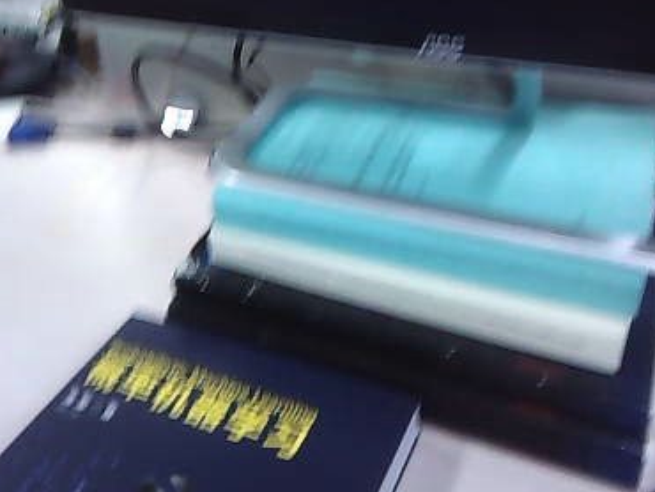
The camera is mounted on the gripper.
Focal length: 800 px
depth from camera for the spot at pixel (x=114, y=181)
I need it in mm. 704 millimetres or so.
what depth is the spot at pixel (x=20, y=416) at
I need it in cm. Estimated at 49.3 centimetres.
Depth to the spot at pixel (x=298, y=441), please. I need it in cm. I'd say 45.4 centimetres.
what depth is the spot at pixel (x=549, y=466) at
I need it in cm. The camera is 46.7 centimetres from the spot at pixel (x=549, y=466).
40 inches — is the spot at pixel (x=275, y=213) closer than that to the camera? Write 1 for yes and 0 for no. 1
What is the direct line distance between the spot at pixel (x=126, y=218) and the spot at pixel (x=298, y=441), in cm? Roughly 28.6 centimetres.
